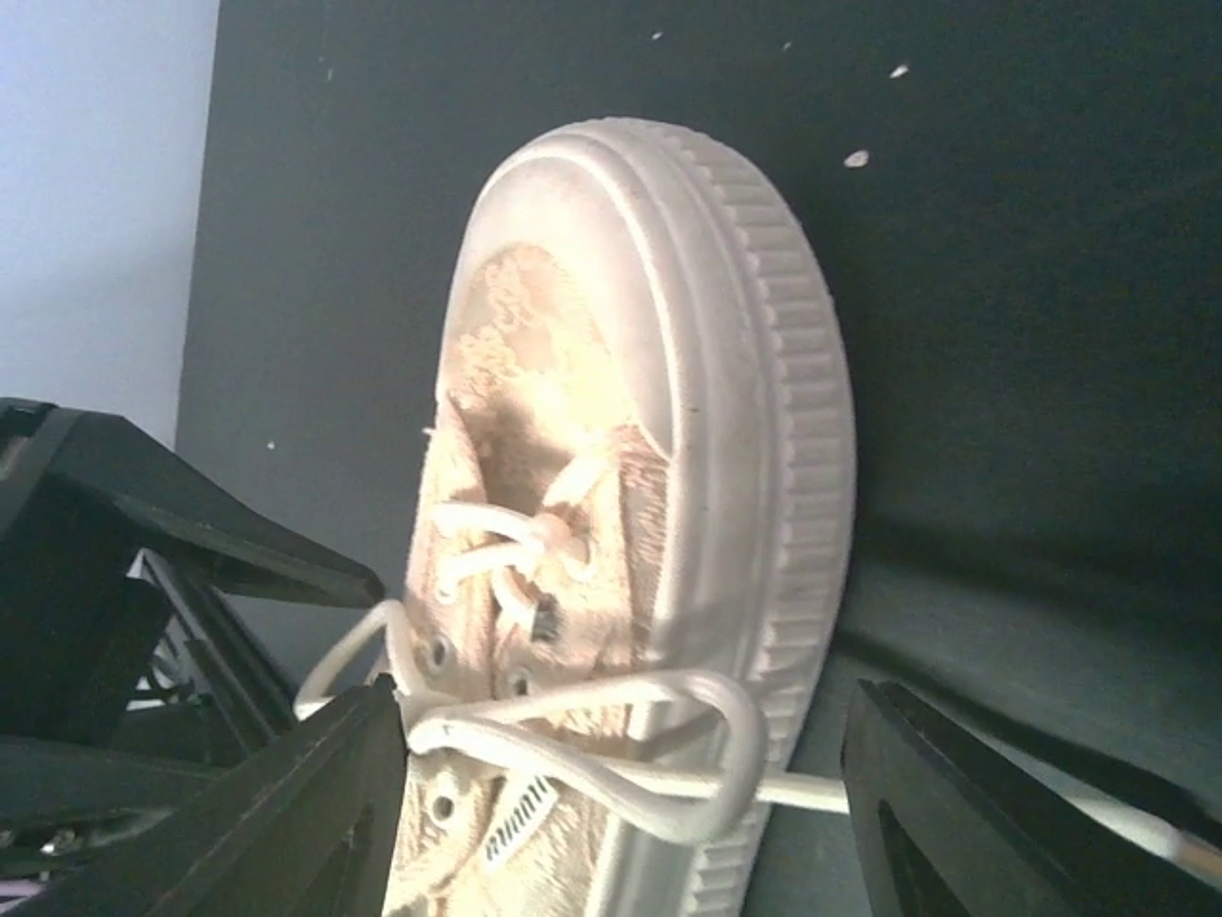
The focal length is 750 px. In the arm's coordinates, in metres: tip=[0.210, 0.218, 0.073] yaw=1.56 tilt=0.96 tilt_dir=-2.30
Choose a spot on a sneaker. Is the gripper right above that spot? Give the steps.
Sneaker: at (608, 631)
Spot straight below the gripper: (743, 695)
Offset right in the picture ≈ -0.029 m
Offset up in the picture ≈ 0.007 m
Picture right, in the arm's axes = (cos(yaw), sin(yaw)) = (cos(1.56), sin(1.56)) = (0.011, 1.000)
Picture up, in the arm's axes = (-sin(yaw), cos(yaw)) = (-1.000, 0.011)
Move = offset right × picture right + offset up × picture up = -0.029 × (0.011, 1.000) + 0.007 × (-1.000, 0.011) = (-0.007, -0.029) m
Target = tip + move = (0.210, 0.218) + (-0.007, -0.029) = (0.203, 0.189) m
Length of the move = √((-0.007)² + (-0.029)²) = 0.030 m
Lined up (within 0.02 m)? 0.030 ≥ 0.02, so no
